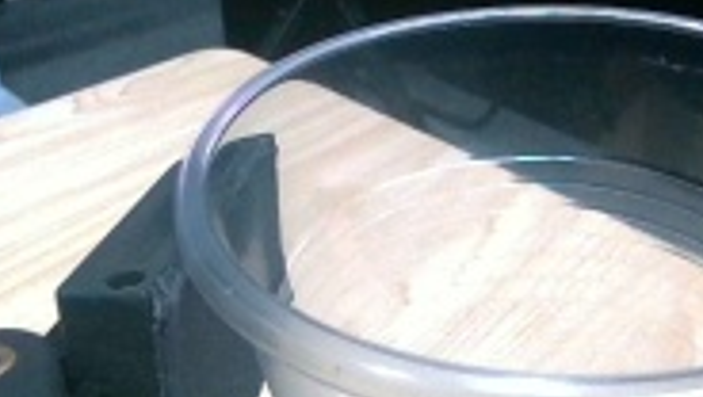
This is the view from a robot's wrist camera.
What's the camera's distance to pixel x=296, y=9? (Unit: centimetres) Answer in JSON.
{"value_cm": 144.8}
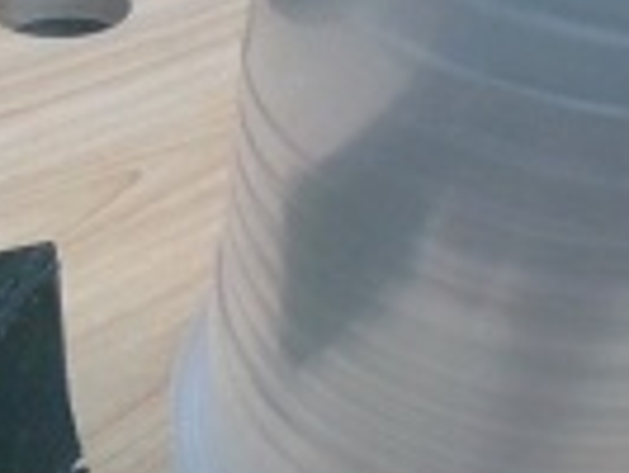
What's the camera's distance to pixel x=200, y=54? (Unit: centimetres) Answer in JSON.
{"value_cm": 36.2}
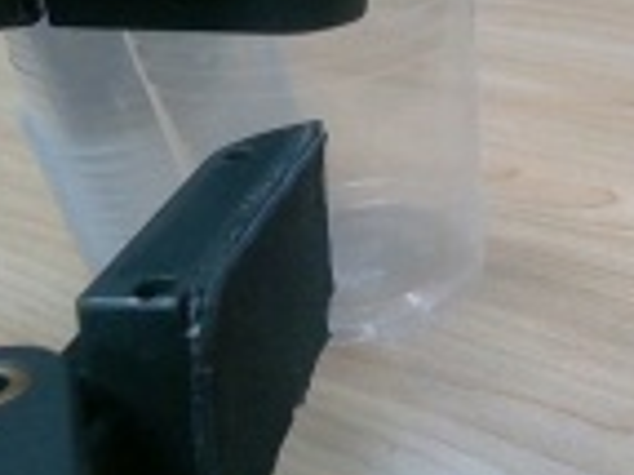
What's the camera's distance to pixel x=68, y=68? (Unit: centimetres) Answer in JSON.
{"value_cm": 25.0}
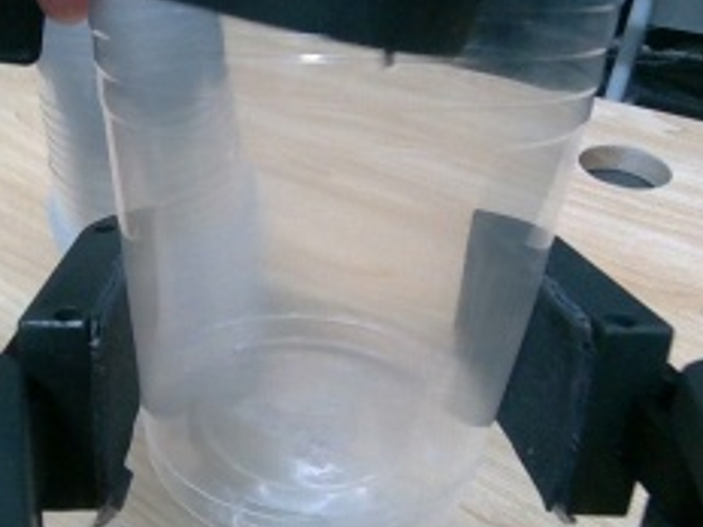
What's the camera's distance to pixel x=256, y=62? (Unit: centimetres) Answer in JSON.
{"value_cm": 6.1}
